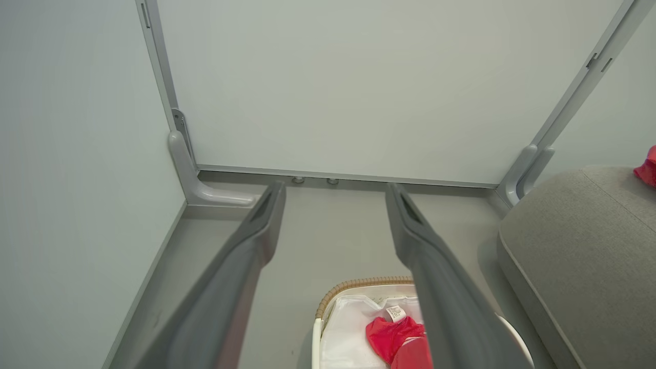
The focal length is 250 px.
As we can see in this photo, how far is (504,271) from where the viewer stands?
579 mm

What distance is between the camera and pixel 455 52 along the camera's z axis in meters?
0.545

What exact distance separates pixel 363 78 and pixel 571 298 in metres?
0.569

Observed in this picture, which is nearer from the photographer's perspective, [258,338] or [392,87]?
[258,338]

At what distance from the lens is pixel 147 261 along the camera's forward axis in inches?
16.78

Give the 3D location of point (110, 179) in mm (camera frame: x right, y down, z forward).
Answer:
(-299, 7, 326)

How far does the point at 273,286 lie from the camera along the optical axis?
53.1cm

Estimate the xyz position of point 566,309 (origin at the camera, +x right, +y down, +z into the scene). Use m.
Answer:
(0.409, 0.236, 0.412)

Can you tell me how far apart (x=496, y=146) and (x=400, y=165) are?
28.3cm

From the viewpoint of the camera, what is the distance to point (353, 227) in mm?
688

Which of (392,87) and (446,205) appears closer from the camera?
(392,87)

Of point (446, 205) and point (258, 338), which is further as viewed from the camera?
point (446, 205)

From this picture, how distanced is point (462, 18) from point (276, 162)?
53.8 centimetres

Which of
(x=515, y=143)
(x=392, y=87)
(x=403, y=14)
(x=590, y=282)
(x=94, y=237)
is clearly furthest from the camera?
(x=515, y=143)

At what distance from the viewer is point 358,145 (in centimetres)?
67.6

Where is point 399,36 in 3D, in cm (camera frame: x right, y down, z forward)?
(14.3, -28.7, 51.5)

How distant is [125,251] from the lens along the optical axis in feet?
1.197

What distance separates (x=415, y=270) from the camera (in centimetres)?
7.8

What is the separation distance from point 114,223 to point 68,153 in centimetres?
12.4

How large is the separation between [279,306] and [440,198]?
60.8 cm

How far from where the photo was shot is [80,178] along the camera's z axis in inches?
10.83

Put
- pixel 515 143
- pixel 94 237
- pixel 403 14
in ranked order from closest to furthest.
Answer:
pixel 94 237, pixel 403 14, pixel 515 143

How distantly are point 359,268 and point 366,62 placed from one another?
1.548 feet
